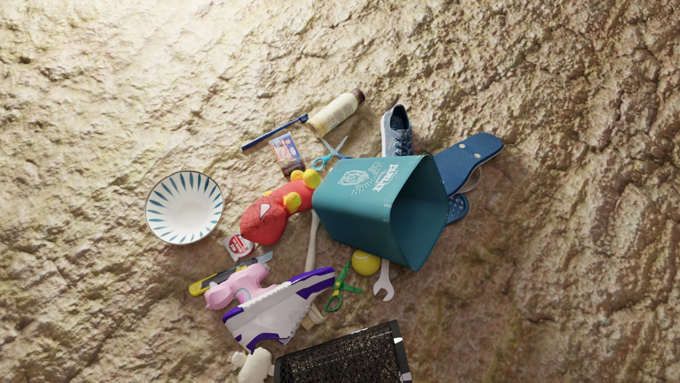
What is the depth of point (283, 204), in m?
1.055
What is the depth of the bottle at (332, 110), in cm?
123.3
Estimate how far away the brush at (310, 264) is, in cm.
108.3
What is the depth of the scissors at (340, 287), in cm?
109.8
